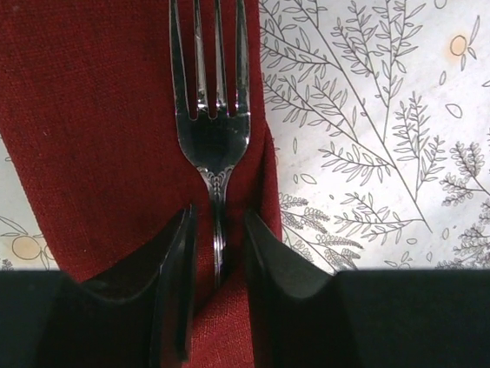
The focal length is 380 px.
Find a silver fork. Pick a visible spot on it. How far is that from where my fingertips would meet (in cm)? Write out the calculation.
Where the fingertips would meet: at (217, 213), depth: about 14.9 cm
Silver fork: at (212, 135), depth: about 13.3 cm
Ahead = object depth - fingertip depth = 13.3 - 14.9 = -1.6 cm
Right of the fingertips: about -0.2 cm
Down from the fingertips: about -3.0 cm
Total distance = sqrt(ahead^2 + right^2 + down^2) = sqrt((-1.6)^2 + (-0.2)^2 + (-3.0)^2) = 3.4 cm
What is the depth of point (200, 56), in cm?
12.6
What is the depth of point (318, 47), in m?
0.148
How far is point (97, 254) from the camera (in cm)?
13.6
